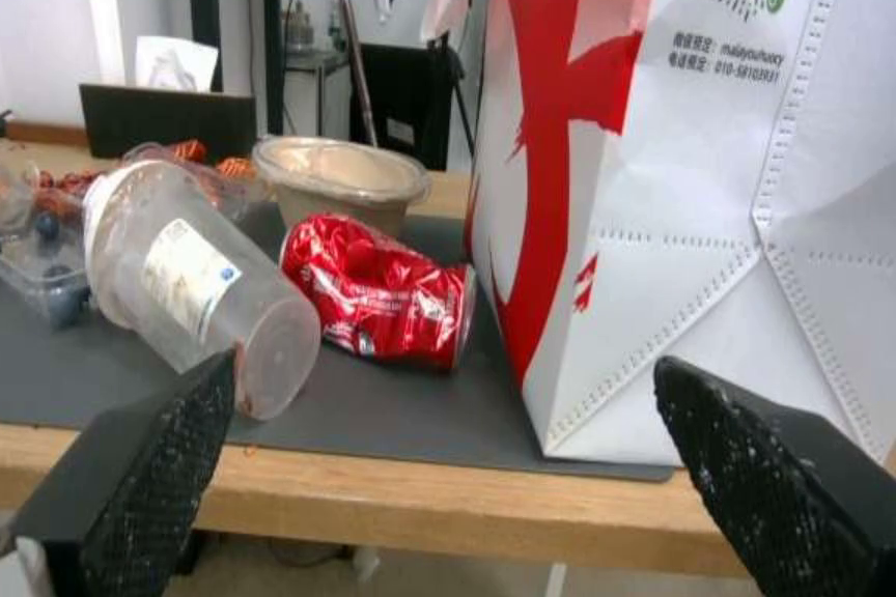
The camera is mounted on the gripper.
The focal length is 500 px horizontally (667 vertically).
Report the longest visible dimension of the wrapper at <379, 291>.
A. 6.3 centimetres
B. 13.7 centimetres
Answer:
B. 13.7 centimetres
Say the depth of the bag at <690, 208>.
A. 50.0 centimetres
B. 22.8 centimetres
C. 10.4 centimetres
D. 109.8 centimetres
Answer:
B. 22.8 centimetres
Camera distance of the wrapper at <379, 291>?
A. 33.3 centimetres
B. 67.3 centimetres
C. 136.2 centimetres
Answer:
A. 33.3 centimetres
